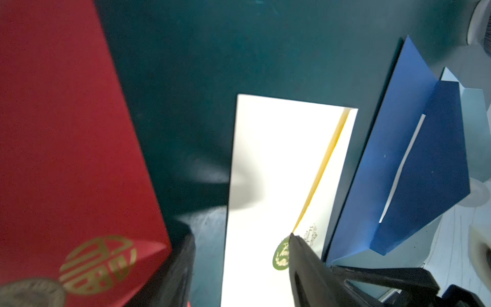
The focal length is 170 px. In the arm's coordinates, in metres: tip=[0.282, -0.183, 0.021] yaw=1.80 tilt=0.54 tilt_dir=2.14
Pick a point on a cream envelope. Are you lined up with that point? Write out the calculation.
Cream envelope: pixel (290, 136)
Where the gripper would land: (231, 228)
Offset right in the picture ~ 0.044 m
Offset up in the picture ~ 0.049 m
Picture right, in the arm's axes = (cos(yaw), sin(yaw)) = (cos(1.80), sin(1.80)) = (-0.227, 0.974)
Picture up, in the arm's axes = (-sin(yaw), cos(yaw)) = (-0.974, -0.227)
Move = offset right * picture right + offset up * picture up = 0.044 * (-0.227, 0.974) + 0.049 * (-0.974, -0.227) = (-0.058, 0.032) m
Goal = tip + move = (0.282, -0.183) + (-0.058, 0.032) = (0.224, -0.151) m
Distance to move = sqrt((-0.058)**2 + 0.032**2) = 0.066 m
Lined up (within 0.02 m)? 0.066 >= 0.02, so no
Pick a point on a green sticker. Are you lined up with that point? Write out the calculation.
Green sticker: pixel (282, 253)
Where the gripper would land: (231, 228)
Offset right in the picture ~ 0.045 m
Offset up in the picture ~ -0.042 m
Picture right, in the arm's axes = (cos(yaw), sin(yaw)) = (cos(1.80), sin(1.80)) = (-0.227, 0.974)
Picture up, in the arm's axes = (-sin(yaw), cos(yaw)) = (-0.974, -0.227)
Move = offset right * picture right + offset up * picture up = 0.045 * (-0.227, 0.974) + (-0.042) * (-0.974, -0.227) = (0.031, 0.053) m
Goal = tip + move = (0.282, -0.183) + (0.031, 0.053) = (0.313, -0.130) m
Distance to move = sqrt(0.031**2 + 0.053**2) = 0.061 m
Lined up (within 0.02 m)? 0.061 >= 0.02, so no
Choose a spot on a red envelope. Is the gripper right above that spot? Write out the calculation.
Red envelope: pixel (86, 244)
Where the gripper would land: (231, 228)
Offset right in the picture ~ -0.066 m
Offset up in the picture ~ 0.020 m (as if seen from straight overhead; perspective puts the point's pixel below the landing spot)
Picture right, in the arm's axes = (cos(yaw), sin(yaw)) = (cos(1.80), sin(1.80)) = (-0.227, 0.974)
Picture up, in the arm's axes = (-sin(yaw), cos(yaw)) = (-0.974, -0.227)
Move = offset right * picture right + offset up * picture up = -0.066 * (-0.227, 0.974) + 0.020 * (-0.974, -0.227) = (-0.004, -0.069) m
Goal = tip + move = (0.282, -0.183) + (-0.004, -0.069) = (0.278, -0.252) m
Distance to move = sqrt((-0.004)**2 + (-0.069)**2) = 0.069 m
Lined up (within 0.02 m)? 0.069 >= 0.02, so no
